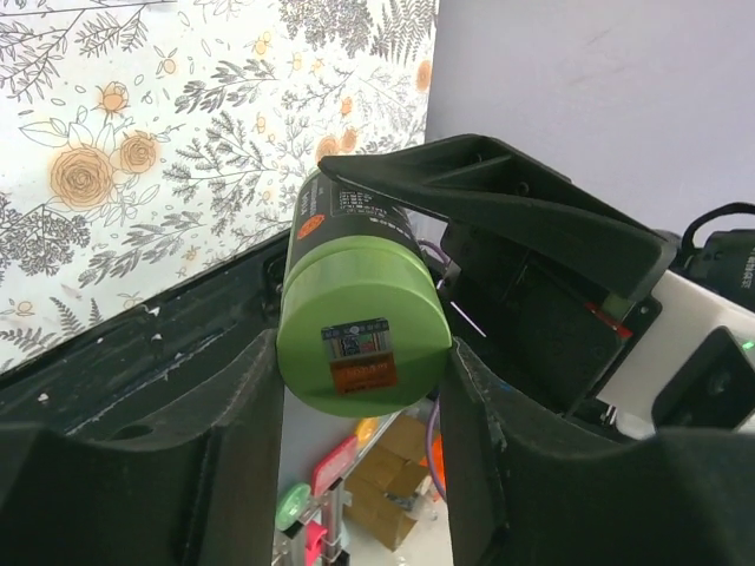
### Lateral offset, tool tip to the orange sticker at column 373, row 372 in mm? Roughly is fine. Write numbers in words.
right three millimetres

### Where along the depth axis is the orange sticker at column 373, row 372, counting from the camera in mm? Roughly is fine. Write numbers in words.
one hundred thirty-two millimetres

### Is the green bottle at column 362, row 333 less than 10 millimetres from where the fingers end?
no

